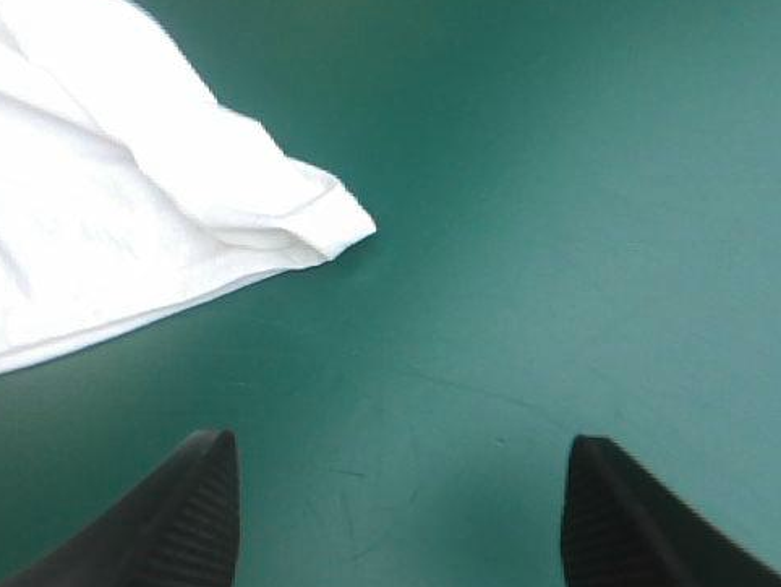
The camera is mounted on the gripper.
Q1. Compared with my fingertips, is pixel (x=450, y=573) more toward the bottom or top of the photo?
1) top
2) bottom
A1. 2)

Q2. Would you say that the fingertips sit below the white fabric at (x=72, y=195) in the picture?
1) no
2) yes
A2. 2)

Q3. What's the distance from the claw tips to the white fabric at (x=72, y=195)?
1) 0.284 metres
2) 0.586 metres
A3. 1)

